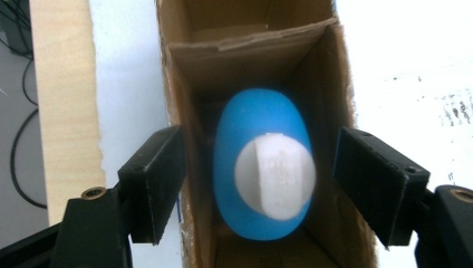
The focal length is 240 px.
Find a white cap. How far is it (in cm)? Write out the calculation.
Position in the image: (274, 168)
Edge pixels: (257, 210), (293, 139)
Size in pixels = sqrt((293 - 257)^2 + (210 - 139)^2) = 80 px
Physical size ≈ 3.5 cm
Depth = focal length * physical size / size in pixels = 240 * 3.5 / 80 = 10.5 cm
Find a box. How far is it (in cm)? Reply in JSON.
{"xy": [240, 45], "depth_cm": 13.4}
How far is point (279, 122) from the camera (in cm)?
13.3
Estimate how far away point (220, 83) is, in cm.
20.4
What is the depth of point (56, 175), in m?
0.311
